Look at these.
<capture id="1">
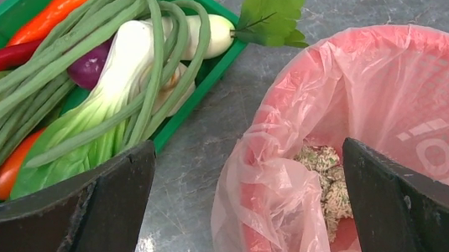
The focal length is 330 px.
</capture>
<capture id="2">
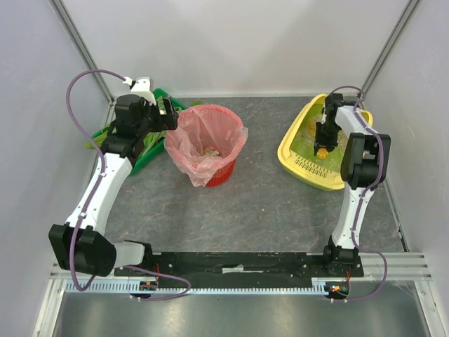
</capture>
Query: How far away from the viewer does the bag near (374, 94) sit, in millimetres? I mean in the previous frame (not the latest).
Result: 289
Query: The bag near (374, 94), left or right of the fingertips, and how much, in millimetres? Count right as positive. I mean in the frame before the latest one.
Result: +109
